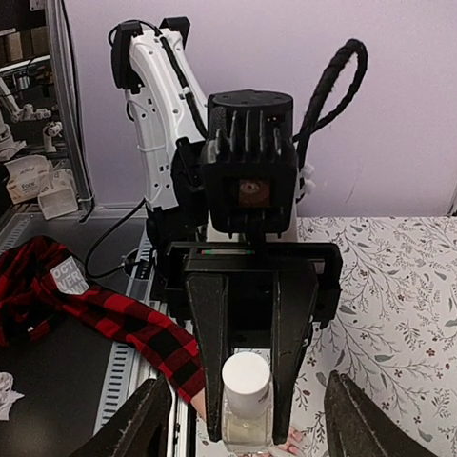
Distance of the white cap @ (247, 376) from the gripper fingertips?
0.2 inches
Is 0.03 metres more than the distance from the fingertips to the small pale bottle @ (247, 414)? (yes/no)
yes
